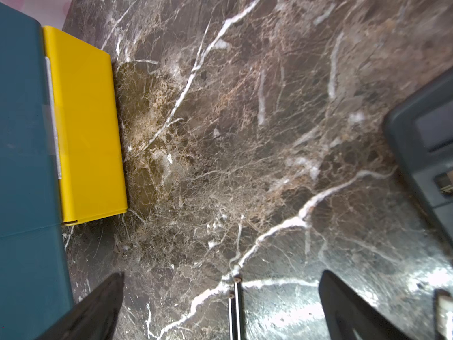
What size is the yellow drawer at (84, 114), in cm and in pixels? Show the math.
Physical size: about 20.6 cm
Endpoints: (76, 38), (95, 219)
Apparent size = sqrt((95 - 76)^2 + (219 - 38)^2) = 182 px
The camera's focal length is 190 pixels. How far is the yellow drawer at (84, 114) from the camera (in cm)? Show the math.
Distance = focal length * physical size / apparent size = 190 * 20.6 / 182 = 21.5 cm
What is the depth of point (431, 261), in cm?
11.6
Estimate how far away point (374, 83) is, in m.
0.13
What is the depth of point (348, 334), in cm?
7.9
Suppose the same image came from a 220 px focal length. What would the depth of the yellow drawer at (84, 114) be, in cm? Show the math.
Distance = focal length * physical size / apparent size = 220 * 20.6 / 182 = 24.9 cm
